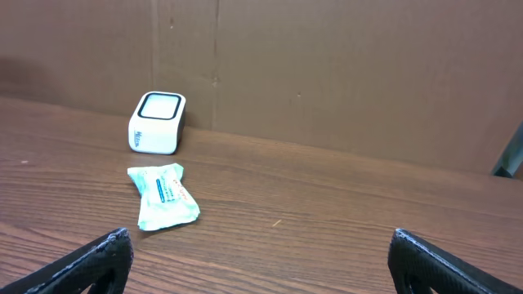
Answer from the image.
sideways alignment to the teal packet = Left: 5 inches
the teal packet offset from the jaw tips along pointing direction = 8 inches
